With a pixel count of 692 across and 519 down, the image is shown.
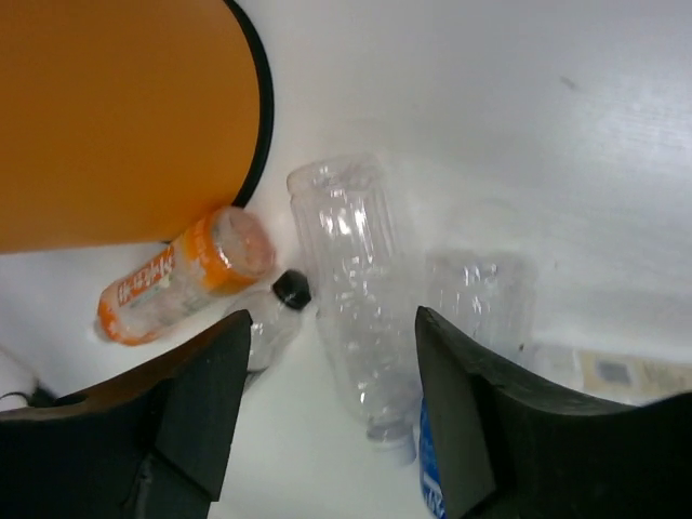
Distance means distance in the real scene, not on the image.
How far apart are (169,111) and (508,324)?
253 millimetres

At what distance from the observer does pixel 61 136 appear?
0.701 ft

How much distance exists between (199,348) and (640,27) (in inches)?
10.75

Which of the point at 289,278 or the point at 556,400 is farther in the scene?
the point at 289,278

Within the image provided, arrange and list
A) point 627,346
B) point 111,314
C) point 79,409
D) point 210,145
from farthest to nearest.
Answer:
1. point 111,314
2. point 210,145
3. point 627,346
4. point 79,409

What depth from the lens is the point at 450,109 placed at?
278 mm

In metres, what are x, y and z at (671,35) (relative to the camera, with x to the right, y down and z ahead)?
(0.170, -0.119, 0.222)

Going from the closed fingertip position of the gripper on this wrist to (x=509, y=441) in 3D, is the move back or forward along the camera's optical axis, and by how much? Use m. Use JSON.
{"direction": "back", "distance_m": 0.083}

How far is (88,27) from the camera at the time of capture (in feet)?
0.69

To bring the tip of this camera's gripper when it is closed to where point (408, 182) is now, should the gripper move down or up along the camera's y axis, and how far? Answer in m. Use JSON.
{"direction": "up", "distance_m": 0.075}

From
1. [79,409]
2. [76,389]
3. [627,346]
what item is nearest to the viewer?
[79,409]

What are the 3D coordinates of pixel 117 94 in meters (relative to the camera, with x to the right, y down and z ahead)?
(-0.125, -0.091, 0.230)

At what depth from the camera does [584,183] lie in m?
0.25

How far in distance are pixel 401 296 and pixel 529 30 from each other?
185 mm

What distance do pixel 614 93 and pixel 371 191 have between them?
157 mm

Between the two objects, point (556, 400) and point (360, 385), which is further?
point (360, 385)

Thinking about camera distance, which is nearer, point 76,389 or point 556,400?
point 556,400

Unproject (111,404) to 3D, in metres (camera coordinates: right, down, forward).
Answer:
(-0.039, 0.024, 0.070)

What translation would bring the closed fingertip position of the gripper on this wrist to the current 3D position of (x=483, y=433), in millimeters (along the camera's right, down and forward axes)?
(30, 12, -71)

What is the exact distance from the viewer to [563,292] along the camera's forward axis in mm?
259

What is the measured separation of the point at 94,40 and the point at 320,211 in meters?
0.17

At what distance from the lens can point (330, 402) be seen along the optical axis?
0.35 m

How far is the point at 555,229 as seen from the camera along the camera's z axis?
0.26 m

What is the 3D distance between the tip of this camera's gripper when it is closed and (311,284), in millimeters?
192

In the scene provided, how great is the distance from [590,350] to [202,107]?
0.29 m

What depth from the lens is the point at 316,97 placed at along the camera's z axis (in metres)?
0.32

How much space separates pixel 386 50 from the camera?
292 mm
